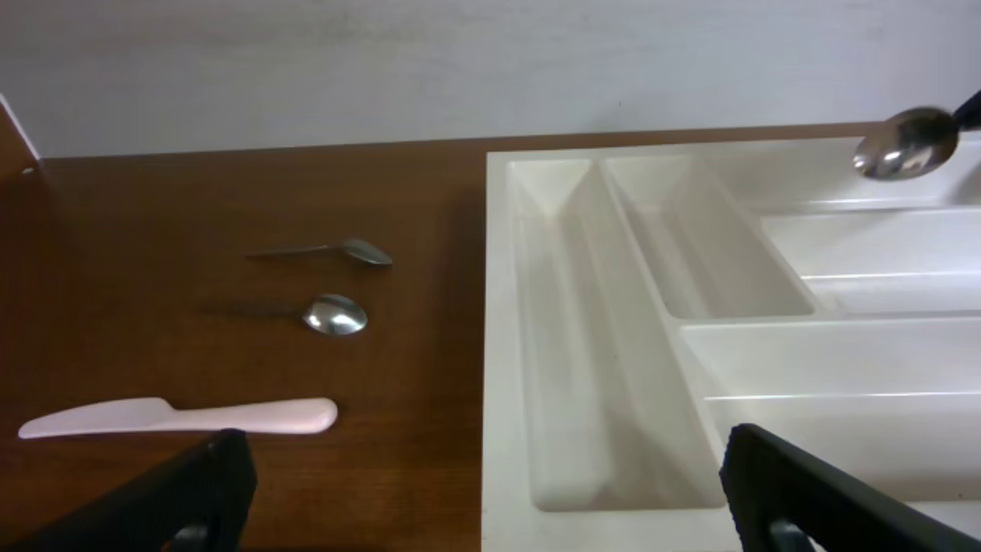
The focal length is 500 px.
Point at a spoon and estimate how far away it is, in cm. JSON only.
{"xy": [911, 146], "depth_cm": 33.3}
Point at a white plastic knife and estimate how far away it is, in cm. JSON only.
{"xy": [131, 414], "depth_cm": 27.9}
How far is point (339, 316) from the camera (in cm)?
32.7
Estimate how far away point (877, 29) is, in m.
0.51
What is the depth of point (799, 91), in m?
0.55
